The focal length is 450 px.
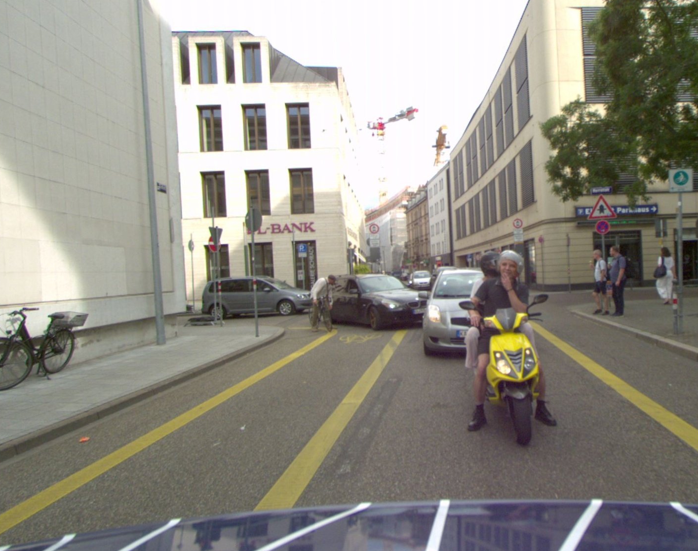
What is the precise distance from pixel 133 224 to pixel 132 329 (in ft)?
7.32

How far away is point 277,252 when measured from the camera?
26575 millimetres

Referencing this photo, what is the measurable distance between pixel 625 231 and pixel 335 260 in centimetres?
1695

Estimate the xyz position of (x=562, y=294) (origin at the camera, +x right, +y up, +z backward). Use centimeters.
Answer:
(1139, -99, -2191)

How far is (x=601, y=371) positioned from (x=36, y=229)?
9.14 meters

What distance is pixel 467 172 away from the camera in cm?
5278

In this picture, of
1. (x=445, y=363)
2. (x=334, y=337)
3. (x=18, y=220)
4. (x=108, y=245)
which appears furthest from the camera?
(x=334, y=337)

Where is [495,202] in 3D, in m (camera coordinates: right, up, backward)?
(13.61, 6.76, -39.18)

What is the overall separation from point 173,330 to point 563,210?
68.8ft

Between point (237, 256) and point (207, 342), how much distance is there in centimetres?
1514

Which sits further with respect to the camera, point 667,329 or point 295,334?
point 295,334

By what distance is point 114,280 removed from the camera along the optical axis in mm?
10162

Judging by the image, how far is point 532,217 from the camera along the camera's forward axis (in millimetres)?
27620

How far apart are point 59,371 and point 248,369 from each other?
2.73 metres

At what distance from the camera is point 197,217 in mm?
27203

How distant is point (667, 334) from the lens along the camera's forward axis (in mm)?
7765

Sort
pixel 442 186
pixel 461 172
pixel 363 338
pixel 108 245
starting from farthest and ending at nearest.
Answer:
pixel 442 186
pixel 461 172
pixel 363 338
pixel 108 245

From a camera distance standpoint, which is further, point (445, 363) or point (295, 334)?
point (295, 334)

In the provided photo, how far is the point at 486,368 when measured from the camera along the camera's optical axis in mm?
4107

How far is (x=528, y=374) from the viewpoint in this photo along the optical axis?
145 inches

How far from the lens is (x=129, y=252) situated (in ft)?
35.0

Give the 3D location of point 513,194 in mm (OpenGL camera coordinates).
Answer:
(12847, 6258, -32798)

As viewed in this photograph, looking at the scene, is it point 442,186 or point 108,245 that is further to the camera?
point 442,186
